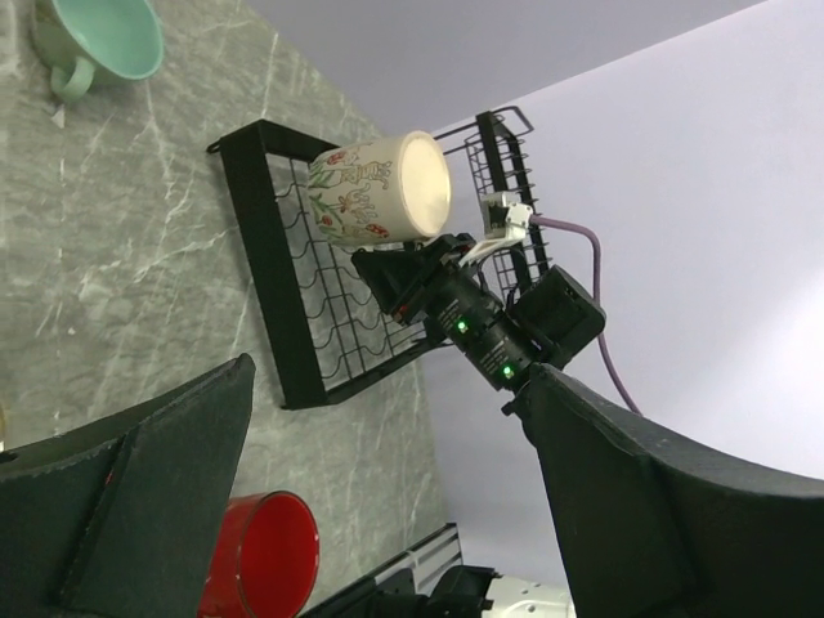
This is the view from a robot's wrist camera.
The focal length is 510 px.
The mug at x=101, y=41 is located 41.2 cm from the end effector's fingertips.
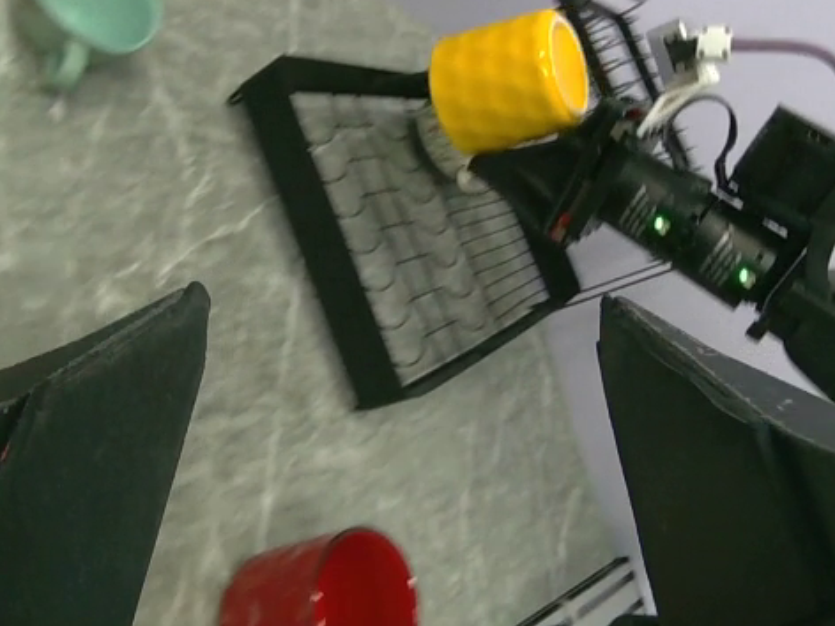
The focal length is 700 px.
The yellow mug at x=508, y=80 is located 33.2 cm from the end effector's fingertips.
